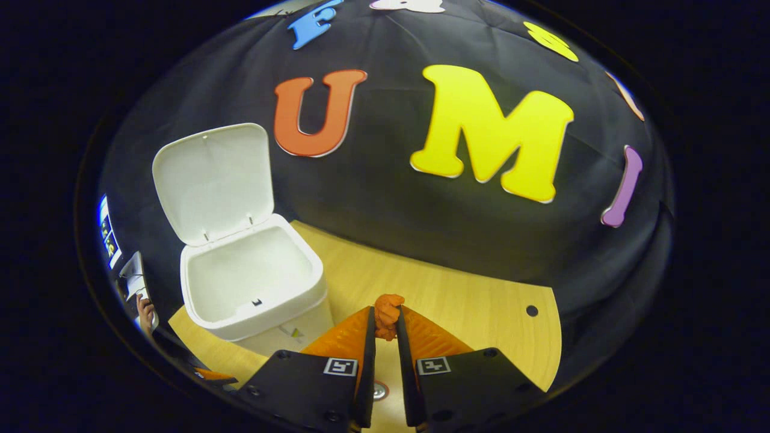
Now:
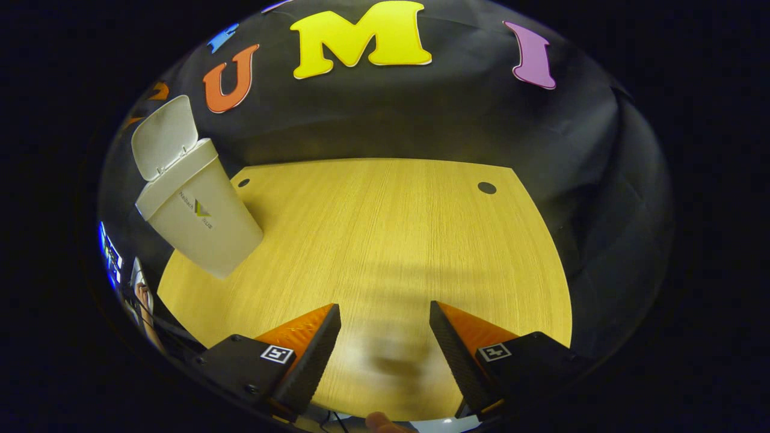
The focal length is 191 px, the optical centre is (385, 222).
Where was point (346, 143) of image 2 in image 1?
[428, 249]
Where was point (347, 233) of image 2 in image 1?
hidden
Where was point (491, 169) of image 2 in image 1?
[536, 289]
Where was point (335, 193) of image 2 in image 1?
[412, 306]
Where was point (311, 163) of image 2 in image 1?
[379, 253]
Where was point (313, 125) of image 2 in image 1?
[404, 224]
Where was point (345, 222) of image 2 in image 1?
hidden
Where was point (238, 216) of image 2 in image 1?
hidden
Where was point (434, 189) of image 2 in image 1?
[495, 313]
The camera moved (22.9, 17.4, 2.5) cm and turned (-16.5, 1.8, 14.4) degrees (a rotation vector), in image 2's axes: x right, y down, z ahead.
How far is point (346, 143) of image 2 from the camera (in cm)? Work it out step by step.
Same point in image 1: (428, 249)
Lens distortion: too large to triangulate
Estimated depth ≈ 53.1 cm
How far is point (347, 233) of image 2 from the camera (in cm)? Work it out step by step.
Same point in image 1: hidden, so can't triangulate
Estimated depth ≈ 38.5 cm
